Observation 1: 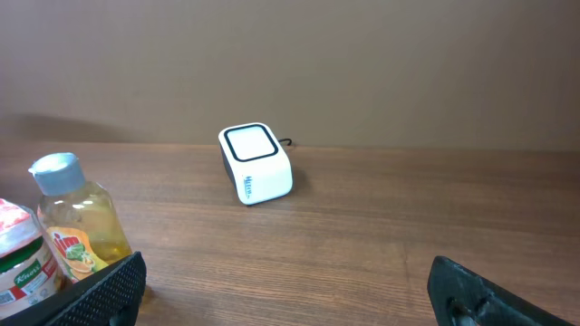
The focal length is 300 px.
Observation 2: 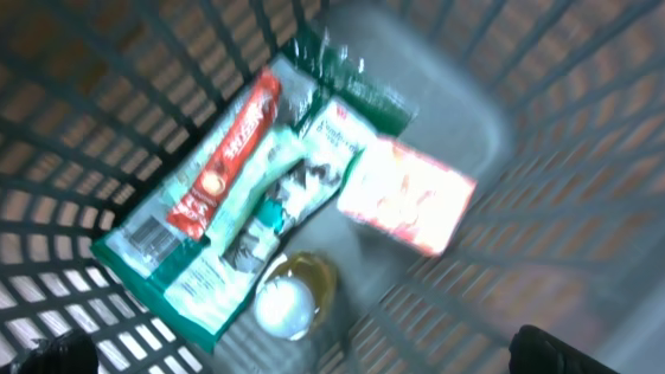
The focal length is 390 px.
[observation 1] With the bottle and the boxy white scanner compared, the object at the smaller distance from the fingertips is the bottle.
